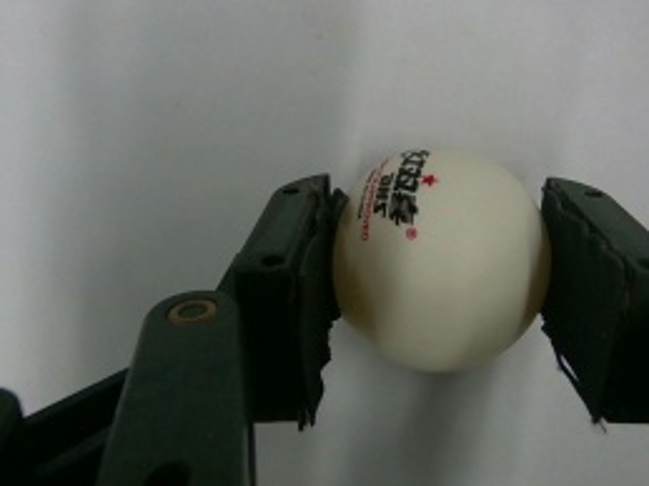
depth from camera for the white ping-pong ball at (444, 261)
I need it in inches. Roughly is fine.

3 inches.

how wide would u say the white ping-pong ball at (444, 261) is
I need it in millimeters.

32 millimeters.

